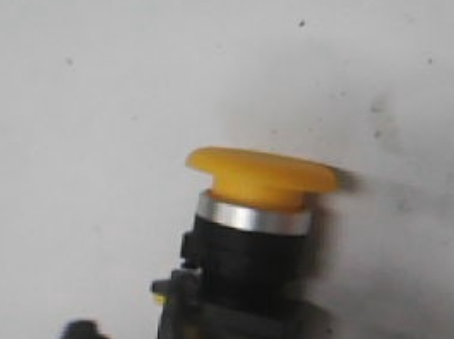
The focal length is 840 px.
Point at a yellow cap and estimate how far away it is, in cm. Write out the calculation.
Position in the image: (250, 178)
Edges: (206, 172), (333, 190)
Span in pixels = sqrt((333 - 206)^2 + (190 - 172)^2) = 128 px
Actual span ≈ 2.9 cm
Distance from the camera = focal length * actual span / span in pixels = 840 * 2.9 / 128 = 19.0 cm
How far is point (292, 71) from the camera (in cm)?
22.5
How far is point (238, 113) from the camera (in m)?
0.230
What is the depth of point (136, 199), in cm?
23.9
